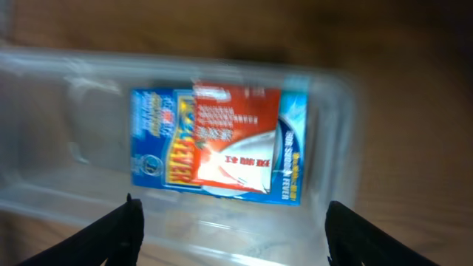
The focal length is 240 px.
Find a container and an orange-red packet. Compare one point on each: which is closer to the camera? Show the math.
Container: pixel (66, 184), depth: about 30.8 cm
Orange-red packet: pixel (252, 103), depth: about 19.5 cm
Comparison: 19.5 < 30.8
Closer to the camera: orange-red packet
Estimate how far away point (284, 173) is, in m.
0.20
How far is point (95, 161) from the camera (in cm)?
29.5
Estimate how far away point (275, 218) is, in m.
0.26
